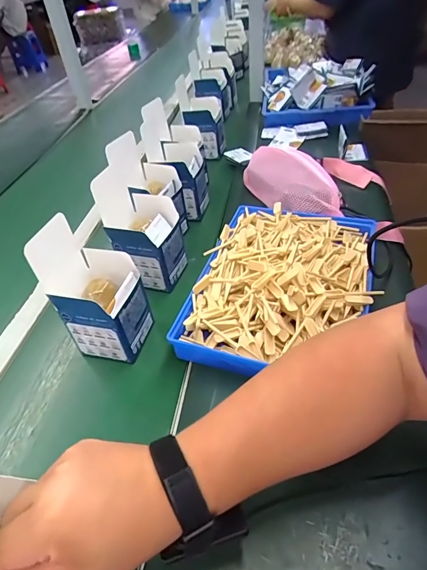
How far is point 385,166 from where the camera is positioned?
43.74 inches

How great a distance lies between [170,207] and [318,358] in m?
0.365

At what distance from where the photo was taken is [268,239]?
0.596 meters

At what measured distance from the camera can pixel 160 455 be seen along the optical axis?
0.280 meters

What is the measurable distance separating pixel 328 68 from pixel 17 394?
45.20 inches

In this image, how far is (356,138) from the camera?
95.8 centimetres

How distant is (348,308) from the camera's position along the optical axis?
1.570 feet

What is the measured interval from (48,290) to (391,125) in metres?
0.886

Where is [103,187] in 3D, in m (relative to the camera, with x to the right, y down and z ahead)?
(-0.156, -0.138, 0.527)

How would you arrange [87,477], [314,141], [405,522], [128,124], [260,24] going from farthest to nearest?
[128,124]
[260,24]
[314,141]
[405,522]
[87,477]

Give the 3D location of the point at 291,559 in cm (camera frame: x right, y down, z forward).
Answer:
(6.9, 24.5, 33.2)

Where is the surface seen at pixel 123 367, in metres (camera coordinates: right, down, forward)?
(-0.121, 0.110, 0.498)

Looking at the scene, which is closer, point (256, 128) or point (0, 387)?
point (0, 387)

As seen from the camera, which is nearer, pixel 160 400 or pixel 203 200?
pixel 160 400

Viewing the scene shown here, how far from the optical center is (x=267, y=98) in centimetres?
108.2

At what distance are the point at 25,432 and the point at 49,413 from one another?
3.2cm

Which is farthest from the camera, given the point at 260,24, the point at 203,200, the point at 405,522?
the point at 260,24

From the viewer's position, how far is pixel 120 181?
0.574m

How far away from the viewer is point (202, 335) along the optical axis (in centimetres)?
49.7

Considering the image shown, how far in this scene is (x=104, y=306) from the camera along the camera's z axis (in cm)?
47.9

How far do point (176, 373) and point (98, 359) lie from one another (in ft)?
0.357

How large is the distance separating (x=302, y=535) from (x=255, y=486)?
11.3cm

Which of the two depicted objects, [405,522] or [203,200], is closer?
[405,522]
